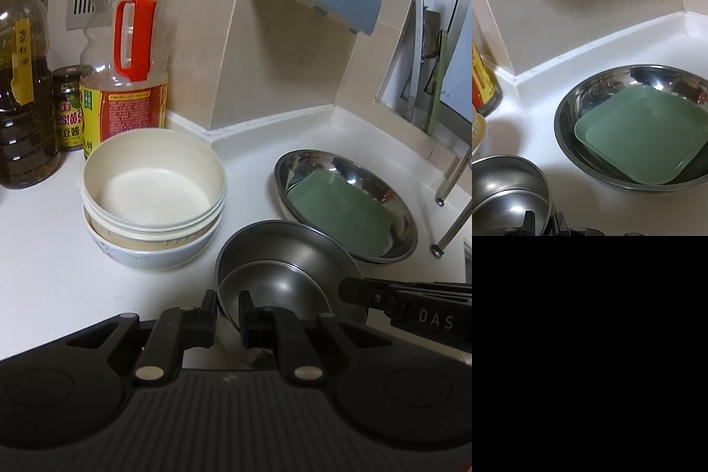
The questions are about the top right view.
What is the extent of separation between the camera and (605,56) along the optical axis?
447 millimetres

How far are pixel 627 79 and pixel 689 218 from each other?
0.681 feet

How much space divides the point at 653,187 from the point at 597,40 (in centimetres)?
31.6

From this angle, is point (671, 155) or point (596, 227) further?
point (671, 155)

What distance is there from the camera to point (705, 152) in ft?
0.783

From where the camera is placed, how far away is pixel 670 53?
0.499m

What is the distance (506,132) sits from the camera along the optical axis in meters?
0.356

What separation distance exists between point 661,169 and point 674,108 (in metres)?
0.103

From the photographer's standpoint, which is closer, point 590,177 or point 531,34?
point 590,177

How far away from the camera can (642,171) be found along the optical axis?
0.794ft

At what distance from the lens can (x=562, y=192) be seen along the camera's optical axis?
256 mm

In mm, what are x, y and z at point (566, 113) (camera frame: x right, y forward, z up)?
(-28, 298, 6)

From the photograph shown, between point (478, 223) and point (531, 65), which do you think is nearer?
point (478, 223)

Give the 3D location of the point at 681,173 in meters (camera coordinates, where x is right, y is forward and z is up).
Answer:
(0.091, 0.226, -0.050)

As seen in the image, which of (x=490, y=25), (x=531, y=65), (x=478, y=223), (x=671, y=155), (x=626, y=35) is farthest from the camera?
(x=626, y=35)

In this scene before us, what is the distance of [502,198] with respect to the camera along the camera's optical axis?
0.628 ft

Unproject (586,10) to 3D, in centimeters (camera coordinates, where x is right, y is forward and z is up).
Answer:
(0.1, 39.9, 18.6)

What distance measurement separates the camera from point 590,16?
0.409 meters

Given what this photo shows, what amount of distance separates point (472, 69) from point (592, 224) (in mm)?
292

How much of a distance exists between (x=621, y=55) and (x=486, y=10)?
0.867ft

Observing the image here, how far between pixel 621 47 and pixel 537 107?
0.204 metres

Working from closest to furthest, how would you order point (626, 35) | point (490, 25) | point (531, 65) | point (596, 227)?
point (596, 227) < point (490, 25) < point (531, 65) < point (626, 35)

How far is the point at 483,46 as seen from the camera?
0.425 meters
